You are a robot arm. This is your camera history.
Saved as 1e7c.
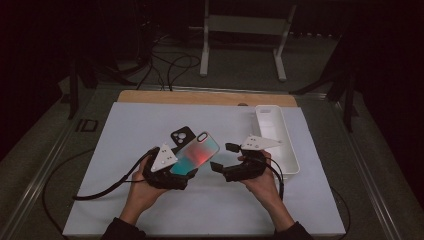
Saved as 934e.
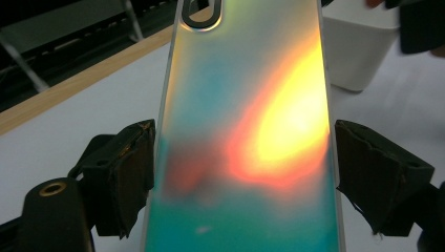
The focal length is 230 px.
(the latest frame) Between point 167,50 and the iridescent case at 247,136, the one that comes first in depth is the iridescent case at 247,136.
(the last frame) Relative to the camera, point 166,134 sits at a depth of 8.6cm.
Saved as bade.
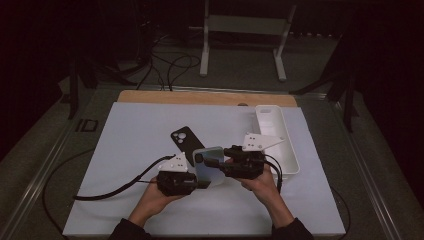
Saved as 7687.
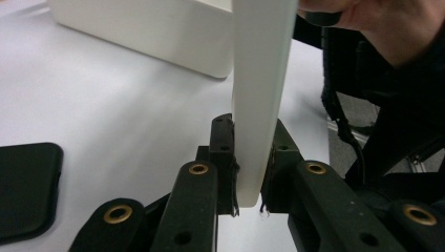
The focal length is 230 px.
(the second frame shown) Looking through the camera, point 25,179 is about 25.7cm away.
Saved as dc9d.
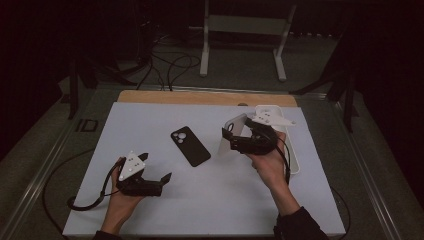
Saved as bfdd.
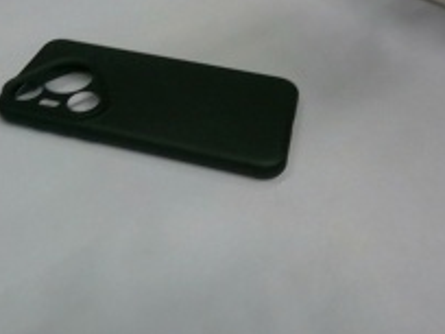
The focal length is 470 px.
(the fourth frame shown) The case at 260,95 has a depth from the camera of 6.3cm.
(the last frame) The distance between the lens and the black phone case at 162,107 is 25.8cm.
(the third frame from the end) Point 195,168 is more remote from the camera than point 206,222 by 2.2cm.
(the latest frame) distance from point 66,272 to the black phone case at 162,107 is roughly 10.3cm
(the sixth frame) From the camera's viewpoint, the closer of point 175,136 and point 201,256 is point 201,256.
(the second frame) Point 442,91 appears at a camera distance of 30.4cm.
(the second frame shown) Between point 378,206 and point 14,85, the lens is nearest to point 378,206.
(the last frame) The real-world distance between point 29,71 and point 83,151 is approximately 6.8cm.
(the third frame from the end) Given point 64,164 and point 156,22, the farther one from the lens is point 156,22.
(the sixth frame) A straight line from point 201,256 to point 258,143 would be 6.9cm long.
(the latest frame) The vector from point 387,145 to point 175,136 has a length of 11.6cm.
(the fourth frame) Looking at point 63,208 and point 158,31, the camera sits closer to point 63,208.
